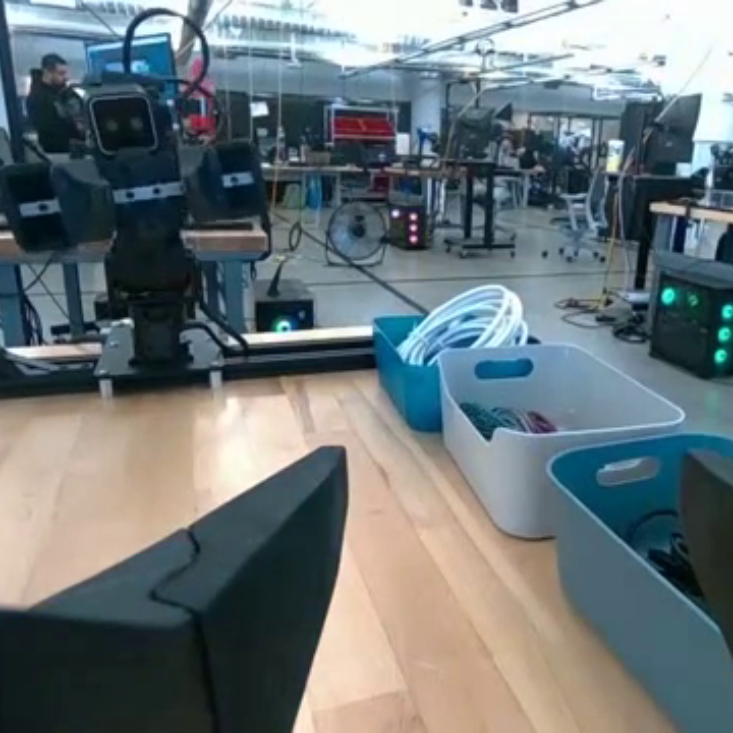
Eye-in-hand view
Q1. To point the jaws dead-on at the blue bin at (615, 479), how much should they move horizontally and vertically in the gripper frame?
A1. 8.9 cm right; 15.9 cm down

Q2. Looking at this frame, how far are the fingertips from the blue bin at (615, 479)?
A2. 32.5 cm

